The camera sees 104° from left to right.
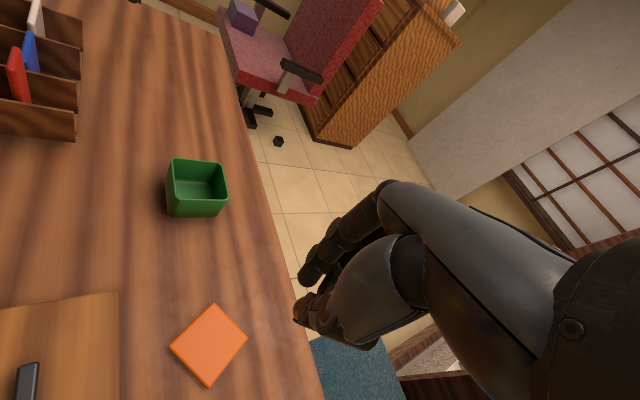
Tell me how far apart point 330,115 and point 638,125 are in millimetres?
2797

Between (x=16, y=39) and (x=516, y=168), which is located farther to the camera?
(x=516, y=168)

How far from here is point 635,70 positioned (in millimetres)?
2152

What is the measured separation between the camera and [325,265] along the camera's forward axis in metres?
0.171

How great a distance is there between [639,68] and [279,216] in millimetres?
3250

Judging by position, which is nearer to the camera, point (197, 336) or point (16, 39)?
point (197, 336)

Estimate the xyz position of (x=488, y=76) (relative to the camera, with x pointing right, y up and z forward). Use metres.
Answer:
(1.988, 1.457, 2.974)

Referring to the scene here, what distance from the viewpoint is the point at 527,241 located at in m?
0.067

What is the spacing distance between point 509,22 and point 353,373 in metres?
4.181

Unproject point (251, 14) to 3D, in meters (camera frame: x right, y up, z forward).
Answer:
(-0.425, 1.150, 1.562)

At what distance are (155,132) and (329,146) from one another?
2.055 m

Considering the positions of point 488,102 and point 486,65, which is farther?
point 486,65

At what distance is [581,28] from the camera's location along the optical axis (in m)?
2.401

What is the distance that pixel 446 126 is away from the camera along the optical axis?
3.325m

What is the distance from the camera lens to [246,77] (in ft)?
4.556

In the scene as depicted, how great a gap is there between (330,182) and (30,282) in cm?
191.7

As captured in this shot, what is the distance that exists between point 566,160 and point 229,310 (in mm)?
3567

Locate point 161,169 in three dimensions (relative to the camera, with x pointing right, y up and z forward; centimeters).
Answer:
(-27.5, 5.3, 43.8)

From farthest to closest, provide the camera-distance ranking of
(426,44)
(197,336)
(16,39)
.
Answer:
(426,44) > (16,39) > (197,336)

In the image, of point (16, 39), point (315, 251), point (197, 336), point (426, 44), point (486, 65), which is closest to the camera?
point (315, 251)

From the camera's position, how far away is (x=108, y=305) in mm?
296

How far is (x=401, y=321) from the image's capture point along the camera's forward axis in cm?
8.7

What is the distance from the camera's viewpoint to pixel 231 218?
0.465 m
